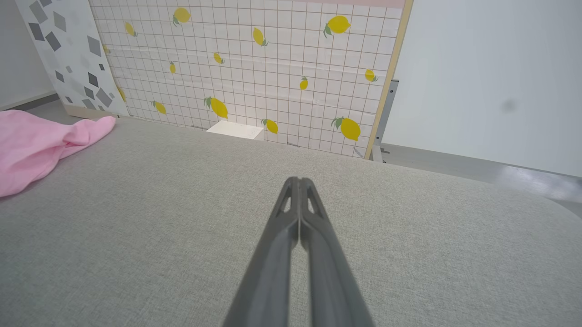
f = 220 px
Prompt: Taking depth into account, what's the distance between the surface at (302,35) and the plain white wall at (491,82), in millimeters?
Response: The distance is about 704 mm.

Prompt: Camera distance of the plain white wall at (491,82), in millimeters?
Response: It's 796 mm away.

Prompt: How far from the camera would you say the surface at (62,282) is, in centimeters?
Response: 20.9 cm, roughly.

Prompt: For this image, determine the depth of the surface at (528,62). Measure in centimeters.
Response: About 73.2 cm.

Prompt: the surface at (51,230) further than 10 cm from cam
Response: yes

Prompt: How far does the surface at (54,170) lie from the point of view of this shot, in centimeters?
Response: About 35.1 cm from the camera.

